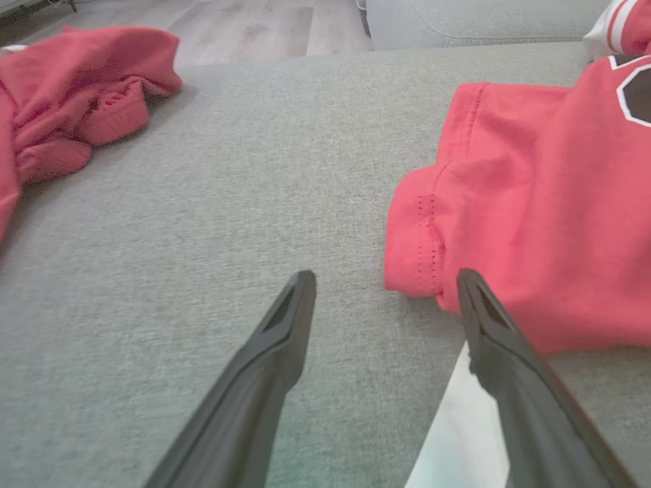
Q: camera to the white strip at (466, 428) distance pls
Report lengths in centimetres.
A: About 10.9 centimetres.
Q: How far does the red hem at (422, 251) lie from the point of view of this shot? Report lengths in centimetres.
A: Maybe 13.1 centimetres.
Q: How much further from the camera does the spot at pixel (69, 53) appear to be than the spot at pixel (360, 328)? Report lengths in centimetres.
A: About 10.1 centimetres.
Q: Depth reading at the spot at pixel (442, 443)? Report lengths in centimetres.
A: Looks like 10.7 centimetres.
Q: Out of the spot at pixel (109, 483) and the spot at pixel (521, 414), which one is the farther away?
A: the spot at pixel (109, 483)
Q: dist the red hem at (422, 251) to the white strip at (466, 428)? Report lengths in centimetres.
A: 6.2 centimetres or so.
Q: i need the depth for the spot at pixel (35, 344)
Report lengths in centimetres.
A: Depth: 15.2 centimetres.
